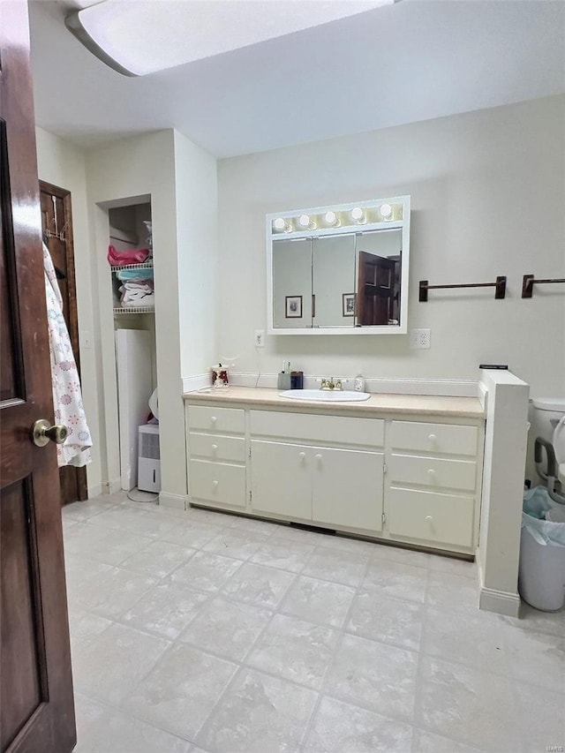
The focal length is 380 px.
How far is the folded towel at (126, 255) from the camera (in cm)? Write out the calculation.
Endpoints: (107, 254), (149, 257)
Physical size ≈ 29.2 cm
Size in pixels = √((149 - 107)² + (257 - 254)²) = 42 px
Depth = focal length · physical size / size in pixels = 380 · 29.2 / 42 = 264.2 cm
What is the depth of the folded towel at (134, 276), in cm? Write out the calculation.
Endpoints: (114, 274), (153, 275)
Physical size ≈ 26.7 cm
Size in pixels = √((153 - 114)² + (275 - 274)²) = 39 px
Depth = focal length · physical size / size in pixels = 380 · 26.7 / 39 = 260.2 cm
